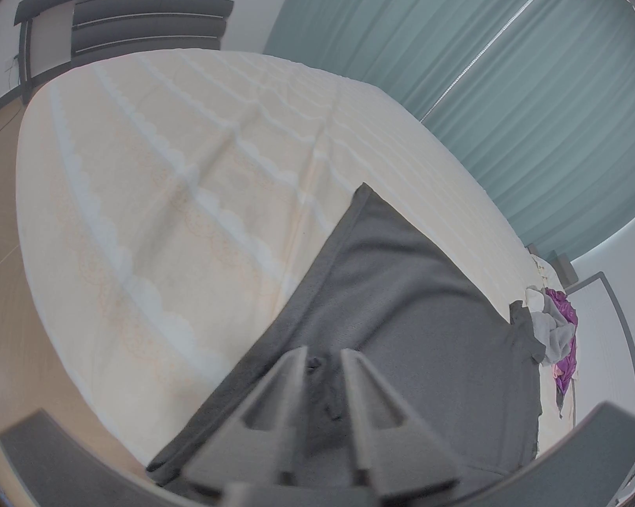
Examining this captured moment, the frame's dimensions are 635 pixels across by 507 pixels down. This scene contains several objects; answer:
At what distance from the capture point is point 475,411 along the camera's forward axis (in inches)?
5.99

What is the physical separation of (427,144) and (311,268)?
76.8 centimetres

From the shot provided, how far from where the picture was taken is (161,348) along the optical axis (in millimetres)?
90

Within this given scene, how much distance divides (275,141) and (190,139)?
0.094 meters

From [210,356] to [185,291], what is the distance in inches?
1.60

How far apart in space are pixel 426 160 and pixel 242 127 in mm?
504

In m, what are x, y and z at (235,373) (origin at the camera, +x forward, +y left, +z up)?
(0.094, 0.043, -0.063)

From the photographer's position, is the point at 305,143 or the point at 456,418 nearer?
the point at 456,418

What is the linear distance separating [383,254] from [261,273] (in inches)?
4.65

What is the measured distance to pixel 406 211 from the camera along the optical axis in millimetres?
272

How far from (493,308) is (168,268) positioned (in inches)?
16.94

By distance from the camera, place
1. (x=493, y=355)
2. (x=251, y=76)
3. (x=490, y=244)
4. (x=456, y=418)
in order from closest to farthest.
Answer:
(x=456, y=418), (x=493, y=355), (x=251, y=76), (x=490, y=244)

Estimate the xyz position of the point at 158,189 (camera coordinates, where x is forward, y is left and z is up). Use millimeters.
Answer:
(125, 119, 47)

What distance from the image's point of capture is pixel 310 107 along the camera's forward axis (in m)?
0.310

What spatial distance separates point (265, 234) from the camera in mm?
154

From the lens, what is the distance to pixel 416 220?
10.88 inches

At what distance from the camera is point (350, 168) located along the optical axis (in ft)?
0.848

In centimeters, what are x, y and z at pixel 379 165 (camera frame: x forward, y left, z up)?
(30.6, -10.0, 14.3)

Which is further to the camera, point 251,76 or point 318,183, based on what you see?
point 251,76

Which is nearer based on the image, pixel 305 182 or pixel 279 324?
pixel 279 324

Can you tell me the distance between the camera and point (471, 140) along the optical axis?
3.476 feet

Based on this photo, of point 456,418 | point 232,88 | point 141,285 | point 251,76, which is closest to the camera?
point 141,285

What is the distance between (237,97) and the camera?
23.4 cm
